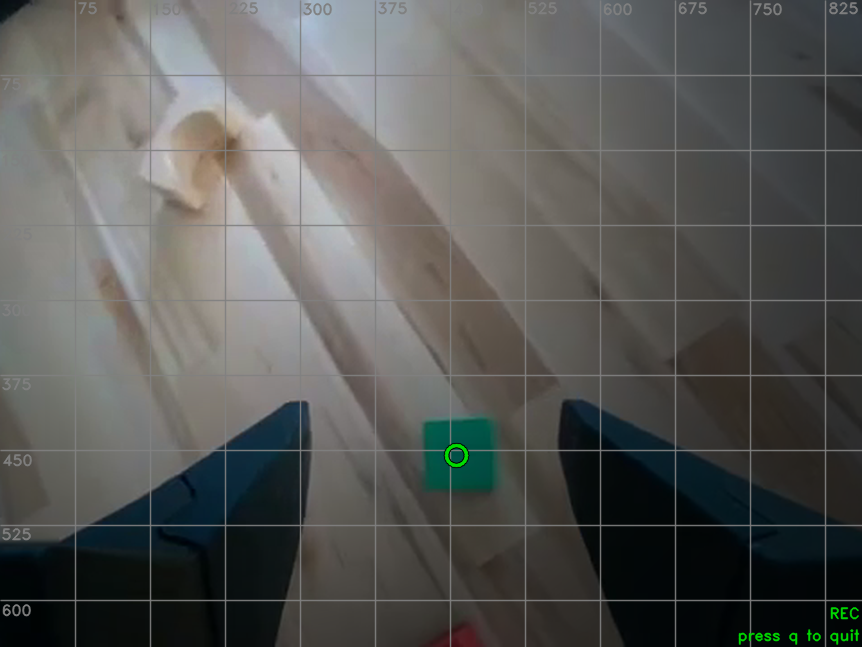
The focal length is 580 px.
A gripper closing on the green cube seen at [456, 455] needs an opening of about 0.03 m.
